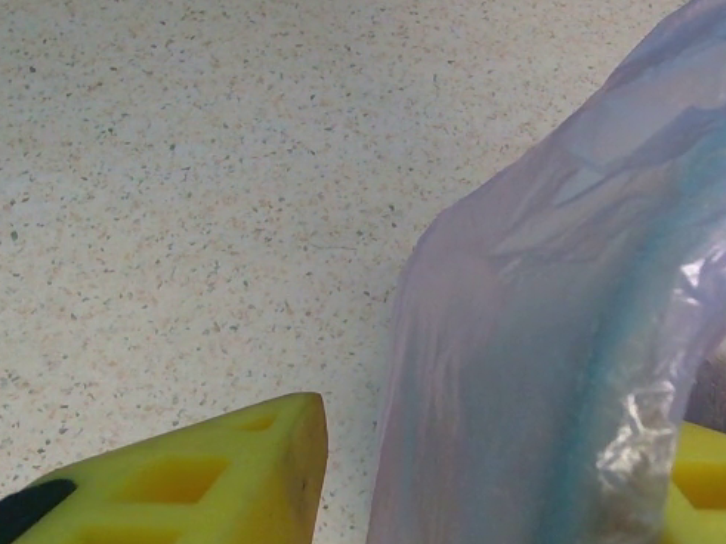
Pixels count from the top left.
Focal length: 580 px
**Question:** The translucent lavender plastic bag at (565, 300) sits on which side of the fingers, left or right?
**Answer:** That's right.

